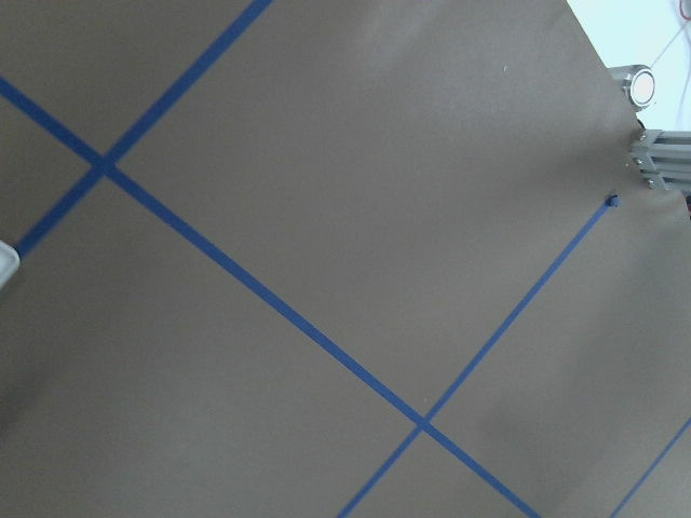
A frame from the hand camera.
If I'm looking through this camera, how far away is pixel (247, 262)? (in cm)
42 cm.
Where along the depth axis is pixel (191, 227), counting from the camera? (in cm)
40 cm.
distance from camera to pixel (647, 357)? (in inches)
26 in.
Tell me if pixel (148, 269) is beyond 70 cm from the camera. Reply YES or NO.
NO.
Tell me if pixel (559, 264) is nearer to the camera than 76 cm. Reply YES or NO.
YES.
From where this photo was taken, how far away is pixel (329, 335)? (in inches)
19 in.
